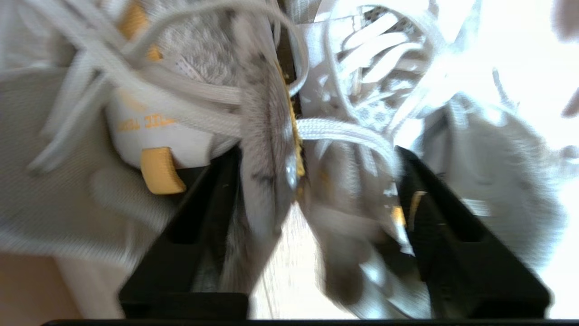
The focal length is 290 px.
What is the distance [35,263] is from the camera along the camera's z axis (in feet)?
0.764

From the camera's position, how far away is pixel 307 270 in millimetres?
264

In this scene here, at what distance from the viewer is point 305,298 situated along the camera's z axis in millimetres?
274

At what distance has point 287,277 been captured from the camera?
26.6 cm

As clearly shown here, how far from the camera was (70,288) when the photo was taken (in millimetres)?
261

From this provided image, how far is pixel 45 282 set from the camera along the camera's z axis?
240 mm

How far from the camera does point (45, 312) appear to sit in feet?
0.778
